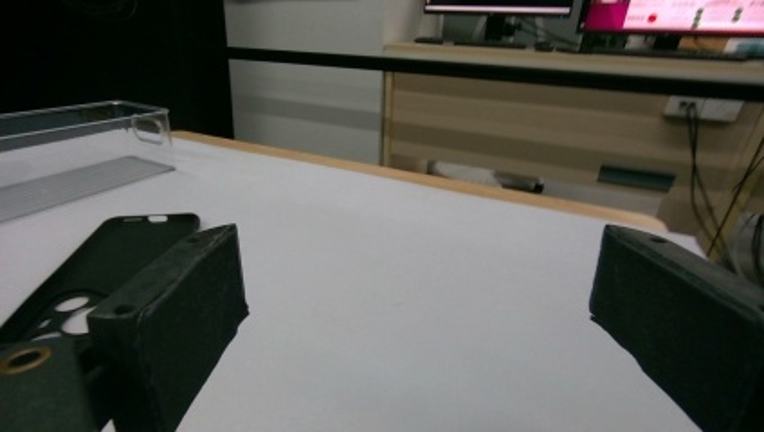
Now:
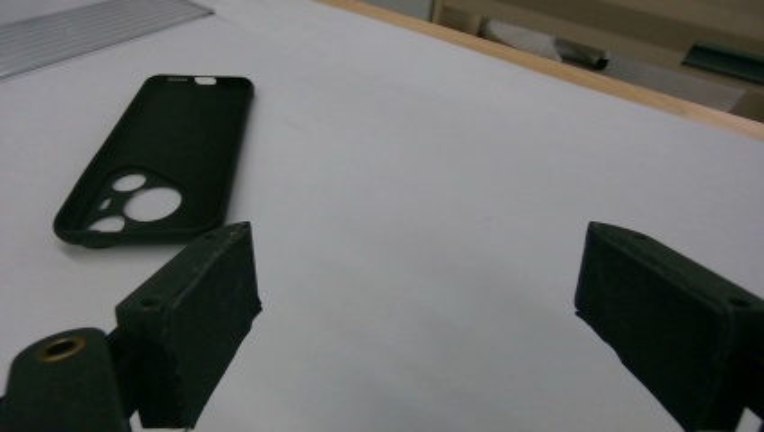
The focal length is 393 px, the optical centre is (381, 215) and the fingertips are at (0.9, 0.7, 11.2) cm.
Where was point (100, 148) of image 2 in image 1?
[46, 279]
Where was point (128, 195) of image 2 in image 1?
[69, 314]
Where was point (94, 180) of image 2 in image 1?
[37, 304]
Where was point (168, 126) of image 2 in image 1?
[117, 256]
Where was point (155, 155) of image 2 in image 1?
[102, 279]
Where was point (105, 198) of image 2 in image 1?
[45, 319]
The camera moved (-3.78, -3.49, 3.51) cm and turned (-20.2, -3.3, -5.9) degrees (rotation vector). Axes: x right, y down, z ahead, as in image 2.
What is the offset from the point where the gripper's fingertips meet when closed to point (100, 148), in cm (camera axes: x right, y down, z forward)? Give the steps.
In image 1: (46, 279)
Lens distortion: small
Corrected for the turn = (46, 279) rotated by (20.2, 3.3, 5.9) degrees = (80, 106)
Disparity in y = 106 − 148 = -42 px
Pixels from centre = 106 − 215 = -109 px
Depth = (focal length × move down − pixels from centre × move ahead) / disparity = (393 × (-3.49) − (-109) × 3.51) / (-42) = (-1371.57 − (-382.59)) / (-42) = -988.98 / (-42) = 23.5 cm
Right of the camera ≈ -17.0 cm
Down from the camera ≈ -4.1 cm
From the fingertips = (right, down, depth) − fingertips = (-17.0, -4.1, 23.5) − (0.9, 0.7, 11.2) = (-17.9, -4.8, 12.3) cm
Would closing now pinch that exact spot? no
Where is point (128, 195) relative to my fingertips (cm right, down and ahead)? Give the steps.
In image 1: (69, 314)
Lens distortion: small
Corrected for the turn = (69, 314) rotated by (20.2, 3.3, 5.9) degrees = (106, 143)
Disparity in y = 143 − 195 = -52 px
Pixels from centre = 143 − 215 = -72 px
Depth = (focal length × move down − pixels from centre × move ahead) / disparity = (393 × (-3.49) − (-72) × 3.51) / (-52) = (-1371.57 − (-252.72)) / (-52) = -1118.85 / (-52) = 21.5 cm
Right of the camera = (x − centre x) × depth / focal length = (128 − 381) × 21.5 / 393 = -13.8 cm
Down from the camera = (y − centre y) × depth / focal length = (195 − 215) × 21.5 / 393 = -1.1 cm
From the fingertips = (right, down, depth) − fingertips = (-13.8, -1.1, 21.5) − (0.9, 0.7, 11.2) = (-14.7, -1.8, 10.3) cm
Would closing now pinch that exact spot? no
